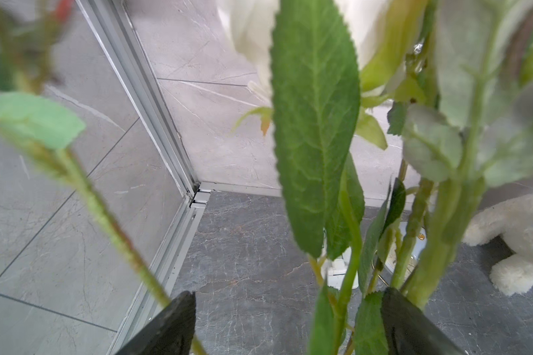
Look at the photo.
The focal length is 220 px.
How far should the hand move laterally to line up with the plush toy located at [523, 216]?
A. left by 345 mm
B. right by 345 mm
B
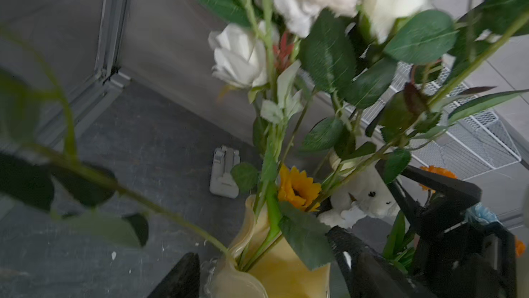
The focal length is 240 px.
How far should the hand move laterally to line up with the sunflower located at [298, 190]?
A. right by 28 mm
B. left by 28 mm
A
